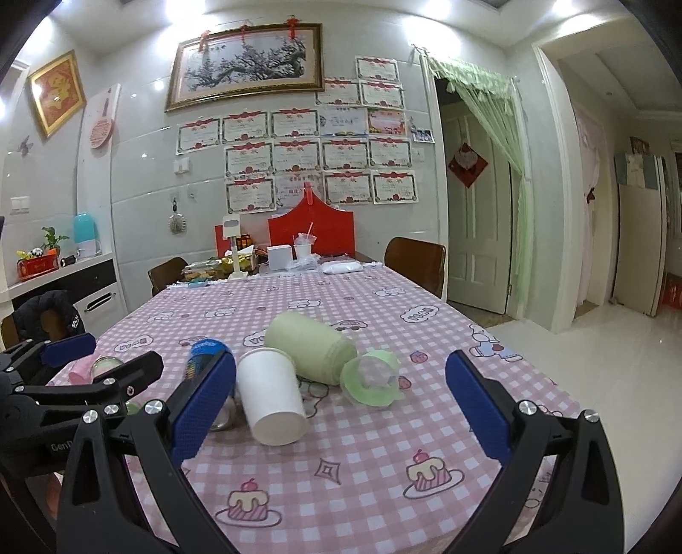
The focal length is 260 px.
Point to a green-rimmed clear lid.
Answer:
(373, 379)

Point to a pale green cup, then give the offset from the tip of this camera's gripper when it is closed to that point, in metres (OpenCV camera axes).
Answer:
[309, 344], offset (-0.036, 0.042, 0.175)

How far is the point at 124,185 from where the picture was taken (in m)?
1.140

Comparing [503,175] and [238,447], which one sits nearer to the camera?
[238,447]

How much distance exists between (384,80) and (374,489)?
1819 mm

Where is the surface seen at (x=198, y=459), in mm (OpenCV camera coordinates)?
(-137, 177, 185)

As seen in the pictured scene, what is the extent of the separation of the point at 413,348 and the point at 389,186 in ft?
4.132

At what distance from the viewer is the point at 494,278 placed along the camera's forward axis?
2.081 metres

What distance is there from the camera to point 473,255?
221.7 cm

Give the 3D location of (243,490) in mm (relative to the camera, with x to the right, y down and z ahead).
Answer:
(-81, 180, 159)

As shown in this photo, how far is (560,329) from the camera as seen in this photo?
5.233 ft

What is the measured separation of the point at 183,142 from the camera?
1171 mm

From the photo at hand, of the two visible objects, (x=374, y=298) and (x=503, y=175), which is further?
(x=503, y=175)

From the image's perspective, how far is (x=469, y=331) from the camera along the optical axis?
16.31 inches

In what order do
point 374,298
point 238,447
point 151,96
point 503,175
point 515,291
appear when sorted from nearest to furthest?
point 238,447 < point 374,298 < point 151,96 < point 503,175 < point 515,291

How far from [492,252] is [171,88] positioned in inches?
108.58

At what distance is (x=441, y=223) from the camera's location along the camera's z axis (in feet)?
5.154

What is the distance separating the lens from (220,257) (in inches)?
48.21

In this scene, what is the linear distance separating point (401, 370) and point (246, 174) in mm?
1322
